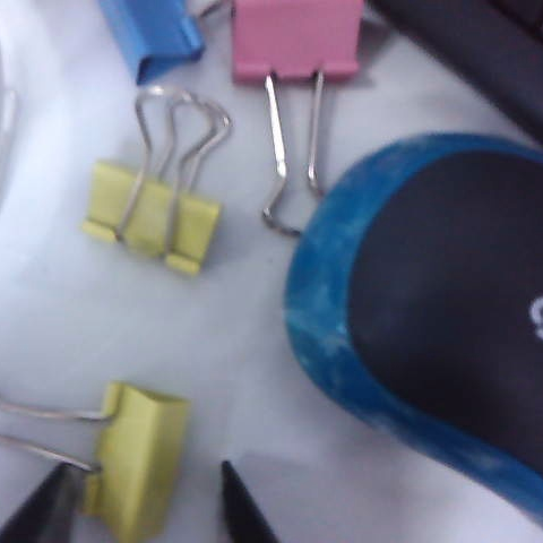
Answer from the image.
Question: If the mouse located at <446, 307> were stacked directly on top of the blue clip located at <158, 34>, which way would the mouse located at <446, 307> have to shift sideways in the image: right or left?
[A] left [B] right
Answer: A

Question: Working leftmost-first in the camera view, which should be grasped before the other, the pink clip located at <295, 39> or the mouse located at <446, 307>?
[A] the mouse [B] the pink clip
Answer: B

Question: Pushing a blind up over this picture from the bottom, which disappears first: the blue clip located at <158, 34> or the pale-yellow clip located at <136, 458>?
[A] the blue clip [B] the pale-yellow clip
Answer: B

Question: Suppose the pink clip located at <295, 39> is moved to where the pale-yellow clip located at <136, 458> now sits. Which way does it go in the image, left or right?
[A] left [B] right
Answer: A

